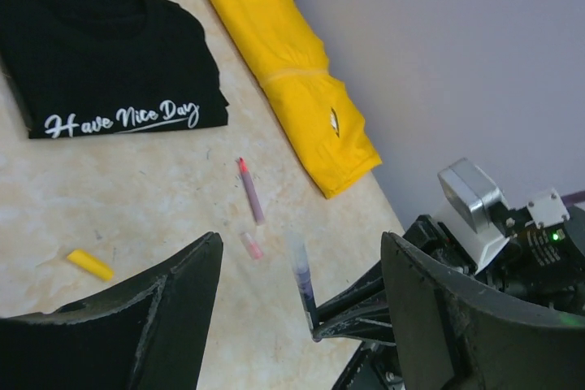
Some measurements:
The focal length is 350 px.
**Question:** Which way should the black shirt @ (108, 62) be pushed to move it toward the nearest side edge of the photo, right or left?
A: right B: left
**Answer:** B

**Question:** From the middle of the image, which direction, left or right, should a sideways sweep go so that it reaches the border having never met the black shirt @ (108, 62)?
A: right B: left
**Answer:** A

